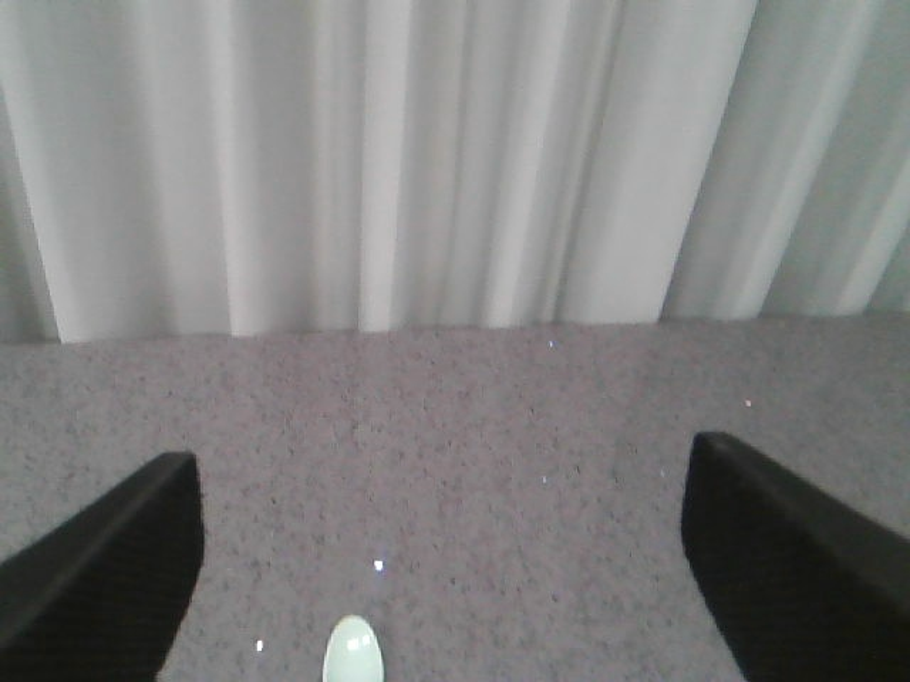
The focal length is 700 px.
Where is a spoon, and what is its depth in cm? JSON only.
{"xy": [351, 659], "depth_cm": 39.8}
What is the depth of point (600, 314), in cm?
73.7
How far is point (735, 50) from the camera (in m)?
0.585
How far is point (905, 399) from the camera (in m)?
0.649
